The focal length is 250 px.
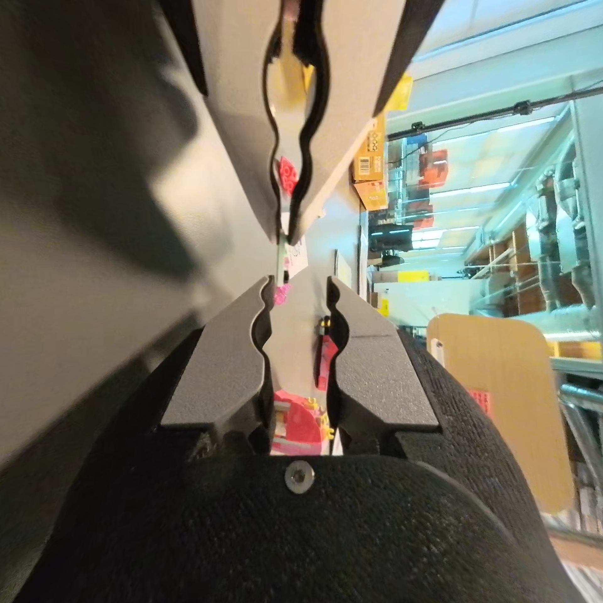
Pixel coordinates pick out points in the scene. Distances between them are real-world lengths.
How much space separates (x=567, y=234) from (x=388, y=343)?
442.8 centimetres

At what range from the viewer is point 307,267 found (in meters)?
0.269

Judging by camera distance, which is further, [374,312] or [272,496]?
[374,312]

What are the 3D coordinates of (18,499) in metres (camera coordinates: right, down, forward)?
(-0.072, 0.051, 0.065)

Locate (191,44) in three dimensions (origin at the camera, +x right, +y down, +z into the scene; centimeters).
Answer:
(-3.4, -7.8, 7.7)

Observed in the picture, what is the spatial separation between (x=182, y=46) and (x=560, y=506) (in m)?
0.734

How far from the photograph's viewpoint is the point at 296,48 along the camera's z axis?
0.094m

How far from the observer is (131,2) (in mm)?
93

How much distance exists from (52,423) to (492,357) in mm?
642

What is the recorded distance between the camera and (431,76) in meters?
2.867

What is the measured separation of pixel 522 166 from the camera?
4.329 meters

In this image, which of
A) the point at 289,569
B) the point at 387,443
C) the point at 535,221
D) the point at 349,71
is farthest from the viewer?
the point at 535,221

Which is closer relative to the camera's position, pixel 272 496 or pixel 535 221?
pixel 272 496

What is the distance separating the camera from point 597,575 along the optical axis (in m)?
2.384

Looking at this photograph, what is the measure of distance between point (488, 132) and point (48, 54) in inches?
202.12

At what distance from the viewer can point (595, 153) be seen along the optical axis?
92.70 inches

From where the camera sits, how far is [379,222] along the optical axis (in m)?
4.641

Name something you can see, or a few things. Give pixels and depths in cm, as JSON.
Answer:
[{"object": "pale green plate", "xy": [279, 261], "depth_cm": 13.7}, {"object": "red brick model", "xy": [298, 424], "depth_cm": 17.9}]
